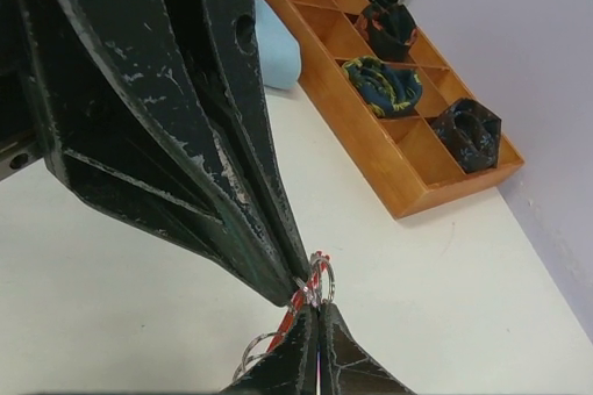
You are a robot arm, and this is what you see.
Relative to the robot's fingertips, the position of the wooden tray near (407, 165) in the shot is higher.
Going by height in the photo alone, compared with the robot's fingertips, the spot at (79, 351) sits lower.
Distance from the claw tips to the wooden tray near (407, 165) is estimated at 30.7 centimetres.
